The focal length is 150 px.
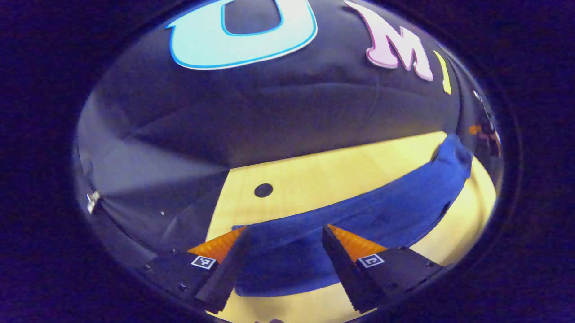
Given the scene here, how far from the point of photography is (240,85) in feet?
0.749

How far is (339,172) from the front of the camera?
0.376 metres

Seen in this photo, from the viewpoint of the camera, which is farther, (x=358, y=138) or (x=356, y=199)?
(x=358, y=138)

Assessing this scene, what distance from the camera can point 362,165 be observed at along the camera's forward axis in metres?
0.385

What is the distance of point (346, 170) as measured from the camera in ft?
1.246

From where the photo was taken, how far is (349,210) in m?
0.264

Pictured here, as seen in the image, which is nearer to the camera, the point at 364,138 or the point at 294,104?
the point at 294,104

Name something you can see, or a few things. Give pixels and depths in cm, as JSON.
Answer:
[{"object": "jeans", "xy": [360, 216], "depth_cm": 24.7}, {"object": "bench", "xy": [323, 175], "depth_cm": 37.9}]

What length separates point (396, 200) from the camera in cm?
24.9

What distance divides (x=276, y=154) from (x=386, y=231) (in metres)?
0.360

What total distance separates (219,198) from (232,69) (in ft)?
1.174

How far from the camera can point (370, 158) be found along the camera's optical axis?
403 millimetres

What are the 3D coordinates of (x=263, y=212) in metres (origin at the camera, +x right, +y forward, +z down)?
(-0.053, 0.306, 0.124)

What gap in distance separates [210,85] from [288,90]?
0.157 metres

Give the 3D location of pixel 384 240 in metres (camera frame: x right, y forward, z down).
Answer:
(0.183, 0.187, 0.164)

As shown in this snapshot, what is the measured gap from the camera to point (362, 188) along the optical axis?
0.317 metres

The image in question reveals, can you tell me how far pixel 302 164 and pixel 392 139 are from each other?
1.247ft
